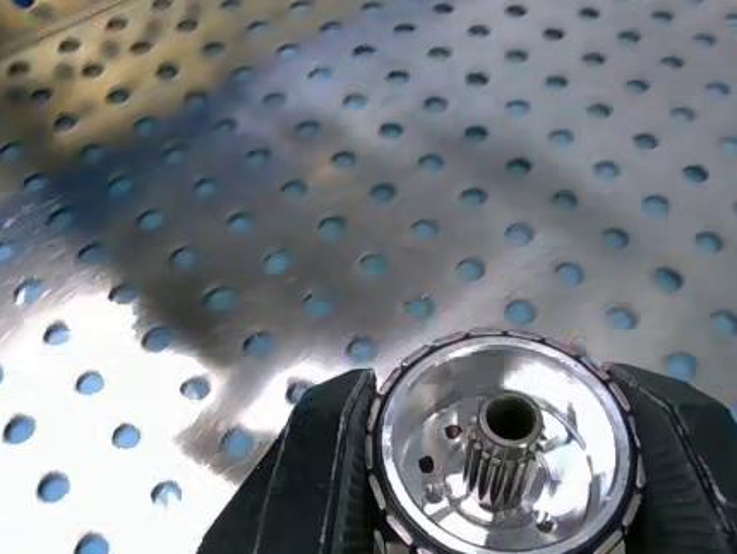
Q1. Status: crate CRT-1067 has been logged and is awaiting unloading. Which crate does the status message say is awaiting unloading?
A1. Crate CRT-1067

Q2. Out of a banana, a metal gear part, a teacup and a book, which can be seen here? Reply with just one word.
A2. Gear

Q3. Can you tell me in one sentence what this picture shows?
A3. A round, shiny metal part with a splined hollow shaft in its middle sits between two black gripper fingers, above a metal sheet full of round holes.

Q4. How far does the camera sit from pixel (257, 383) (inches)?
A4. 5.1 in.

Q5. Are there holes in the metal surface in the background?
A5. Yes, the metal surface is covered in rows of round holes.

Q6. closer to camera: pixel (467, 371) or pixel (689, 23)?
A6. Pixel (467, 371).

